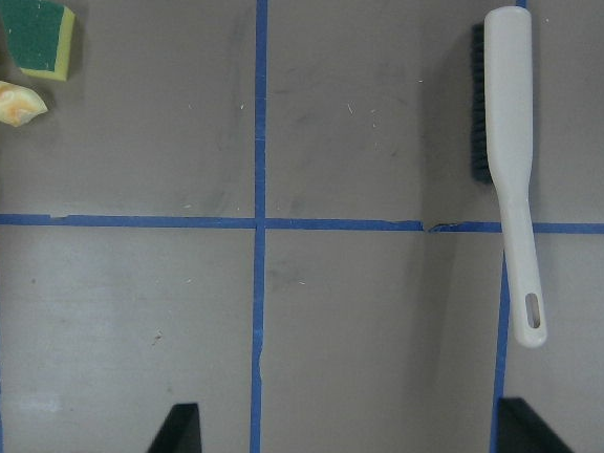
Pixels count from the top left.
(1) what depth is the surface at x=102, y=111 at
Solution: Approx. 17.2 in.
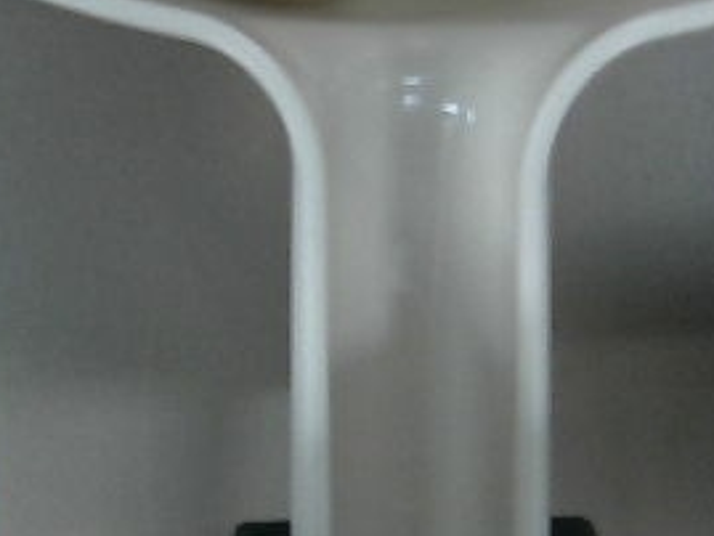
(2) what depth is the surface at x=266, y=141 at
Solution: Approx. 8.7 in.
